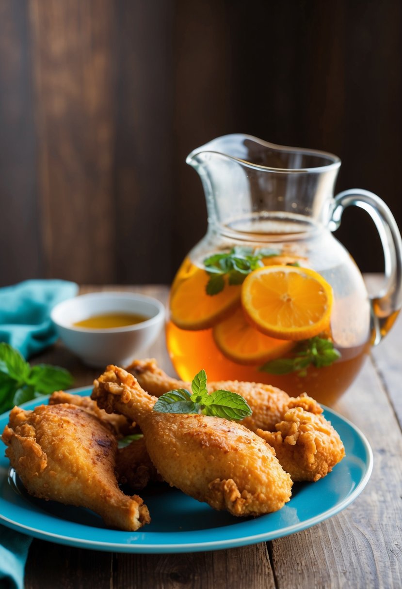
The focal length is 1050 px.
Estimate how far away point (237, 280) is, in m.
0.767
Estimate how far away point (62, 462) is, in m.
0.629
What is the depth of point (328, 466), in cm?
65.8
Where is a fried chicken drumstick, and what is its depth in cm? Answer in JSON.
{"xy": [268, 420], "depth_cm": 67.9}
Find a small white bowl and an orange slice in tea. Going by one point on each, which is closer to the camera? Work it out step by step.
Small white bowl: at (111, 337), depth ≈ 86.0 cm
Orange slice in tea: at (287, 302), depth ≈ 75.3 cm
Depths: 75.3 < 86.0
Closer to the camera: orange slice in tea
